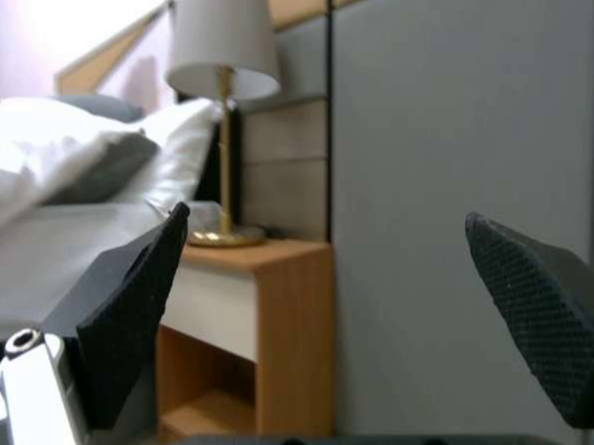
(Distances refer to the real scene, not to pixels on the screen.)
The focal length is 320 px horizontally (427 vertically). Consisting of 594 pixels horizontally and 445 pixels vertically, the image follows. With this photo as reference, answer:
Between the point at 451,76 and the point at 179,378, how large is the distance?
932 mm

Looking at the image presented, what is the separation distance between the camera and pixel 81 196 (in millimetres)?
905

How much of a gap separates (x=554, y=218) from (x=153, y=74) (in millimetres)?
1371

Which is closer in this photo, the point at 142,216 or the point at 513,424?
the point at 513,424

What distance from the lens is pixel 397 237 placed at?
31.26 inches

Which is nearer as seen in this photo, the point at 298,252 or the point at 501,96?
the point at 501,96

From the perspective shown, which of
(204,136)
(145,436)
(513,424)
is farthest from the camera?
(204,136)

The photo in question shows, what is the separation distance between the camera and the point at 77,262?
794 mm

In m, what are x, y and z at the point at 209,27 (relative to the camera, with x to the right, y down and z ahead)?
(-0.205, -0.343, 0.771)

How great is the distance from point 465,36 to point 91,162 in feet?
3.066

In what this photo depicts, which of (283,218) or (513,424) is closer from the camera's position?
(513,424)

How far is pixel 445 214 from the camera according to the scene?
71.8 centimetres

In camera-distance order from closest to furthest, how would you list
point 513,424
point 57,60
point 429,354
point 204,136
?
point 513,424, point 429,354, point 204,136, point 57,60

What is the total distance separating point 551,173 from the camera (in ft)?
1.934

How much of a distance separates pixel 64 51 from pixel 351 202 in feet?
7.590

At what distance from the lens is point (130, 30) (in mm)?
1557

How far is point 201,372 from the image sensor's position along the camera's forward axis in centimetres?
101.4

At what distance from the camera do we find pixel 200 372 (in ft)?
3.326

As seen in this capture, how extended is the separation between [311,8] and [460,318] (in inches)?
28.78

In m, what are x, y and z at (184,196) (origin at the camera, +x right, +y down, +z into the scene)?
(-0.351, -0.060, 1.021)

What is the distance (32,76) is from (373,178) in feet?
10.165

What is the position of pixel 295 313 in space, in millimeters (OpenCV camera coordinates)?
(-5, 164, 777)

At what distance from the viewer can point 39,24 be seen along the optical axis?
2.530 meters
